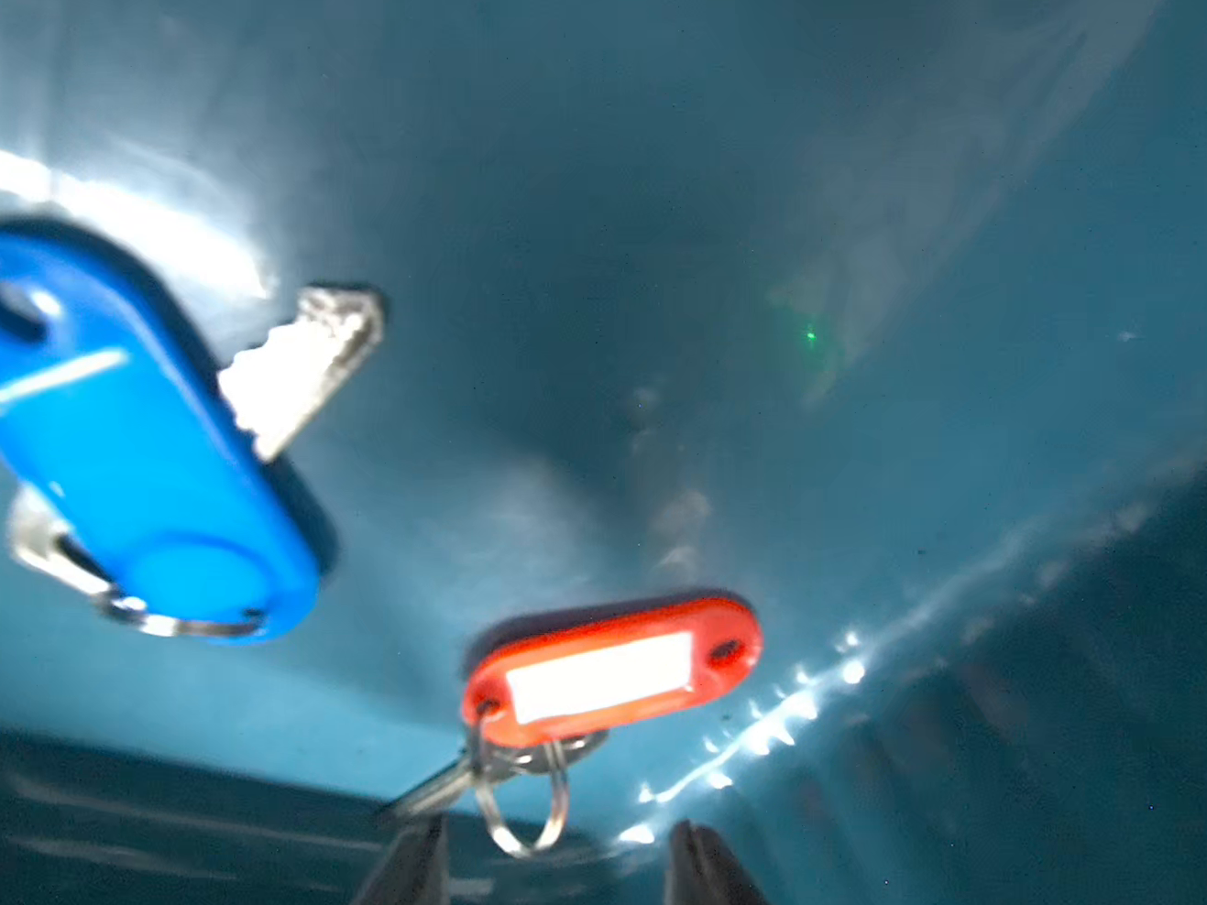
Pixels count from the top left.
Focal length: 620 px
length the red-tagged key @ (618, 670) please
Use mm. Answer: 49 millimeters
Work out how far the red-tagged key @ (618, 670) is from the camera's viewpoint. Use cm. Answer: 9.7 centimeters
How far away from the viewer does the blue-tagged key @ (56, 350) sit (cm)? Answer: 5.6 centimeters
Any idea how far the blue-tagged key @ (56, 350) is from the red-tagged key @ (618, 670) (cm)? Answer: 7.9 centimeters
